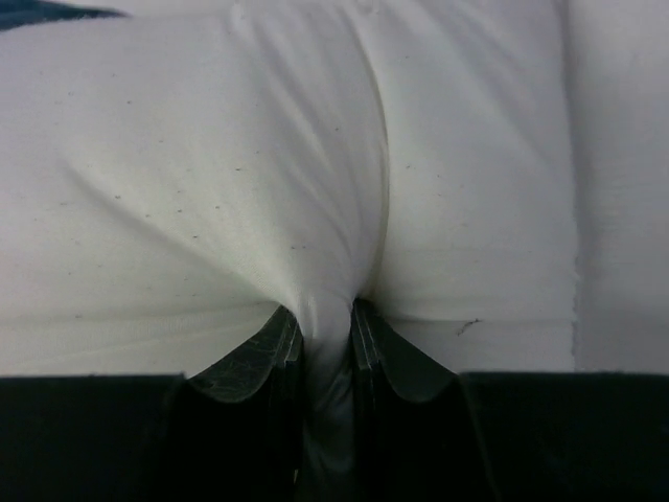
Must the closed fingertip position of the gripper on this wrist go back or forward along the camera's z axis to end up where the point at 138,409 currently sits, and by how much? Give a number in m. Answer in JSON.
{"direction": "back", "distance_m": 0.118}

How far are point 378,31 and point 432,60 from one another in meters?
0.029

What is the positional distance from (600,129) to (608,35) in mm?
38

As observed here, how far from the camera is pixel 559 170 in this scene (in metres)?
0.167

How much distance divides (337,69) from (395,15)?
0.040 metres

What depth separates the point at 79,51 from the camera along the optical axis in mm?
207

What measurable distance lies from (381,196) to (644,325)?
0.113 meters

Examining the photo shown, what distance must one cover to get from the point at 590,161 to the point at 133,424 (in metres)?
0.189

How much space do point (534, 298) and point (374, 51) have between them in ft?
0.420

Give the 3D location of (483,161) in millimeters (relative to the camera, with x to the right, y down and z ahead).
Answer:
(63, -37, 171)

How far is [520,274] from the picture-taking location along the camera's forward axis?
16.3 cm

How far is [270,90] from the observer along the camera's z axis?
0.179 metres

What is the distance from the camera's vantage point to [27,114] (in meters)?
0.201

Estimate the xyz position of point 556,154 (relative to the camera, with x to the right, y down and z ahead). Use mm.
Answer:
(92, -39, 168)

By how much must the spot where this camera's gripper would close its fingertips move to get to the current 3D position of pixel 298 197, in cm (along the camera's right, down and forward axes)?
(-1.1, -4.0, 1.7)

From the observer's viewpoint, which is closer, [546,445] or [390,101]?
[546,445]

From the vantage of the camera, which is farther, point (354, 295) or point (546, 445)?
point (354, 295)

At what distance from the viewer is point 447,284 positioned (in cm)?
16.7

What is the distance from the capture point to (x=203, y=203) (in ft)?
0.581

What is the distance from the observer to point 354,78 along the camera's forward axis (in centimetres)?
18.3

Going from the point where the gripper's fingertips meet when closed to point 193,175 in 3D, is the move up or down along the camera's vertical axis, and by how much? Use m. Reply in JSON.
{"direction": "up", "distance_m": 0.051}

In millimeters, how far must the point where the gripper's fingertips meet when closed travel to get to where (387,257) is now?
39

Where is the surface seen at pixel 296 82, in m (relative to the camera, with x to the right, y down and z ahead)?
(-0.016, -0.073, 0.180)

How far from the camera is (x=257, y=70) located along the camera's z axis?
0.182 m

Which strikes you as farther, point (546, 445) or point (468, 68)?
point (468, 68)
